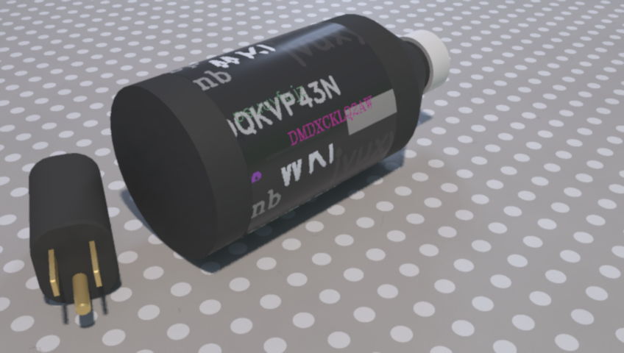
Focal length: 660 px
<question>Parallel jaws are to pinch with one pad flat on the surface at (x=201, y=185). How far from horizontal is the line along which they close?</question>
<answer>Approx. 0 degrees</answer>
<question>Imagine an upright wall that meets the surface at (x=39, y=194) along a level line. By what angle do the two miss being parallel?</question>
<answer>Approx. 59 degrees</answer>
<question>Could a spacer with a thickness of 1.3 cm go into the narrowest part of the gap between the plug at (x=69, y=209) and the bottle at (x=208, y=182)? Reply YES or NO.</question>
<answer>NO</answer>
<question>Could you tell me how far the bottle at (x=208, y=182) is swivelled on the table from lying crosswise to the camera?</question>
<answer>Approx. 44 degrees</answer>
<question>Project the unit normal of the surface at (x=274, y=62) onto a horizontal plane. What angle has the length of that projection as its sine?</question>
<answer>Approx. 16 degrees</answer>
